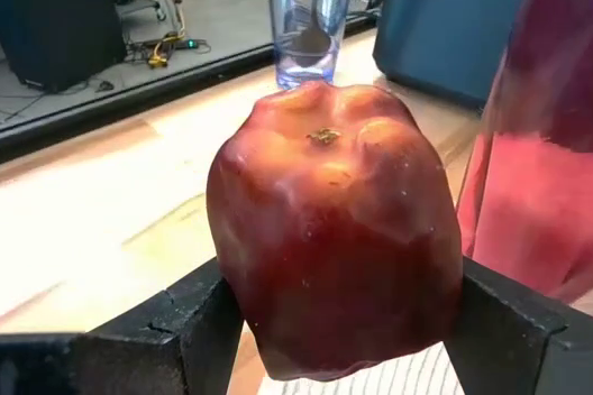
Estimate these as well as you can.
Operator: Should the arm shift up or down, in the image from its camera, to be aimed at the fruit located at (x=329, y=203)?
Robot: Up.
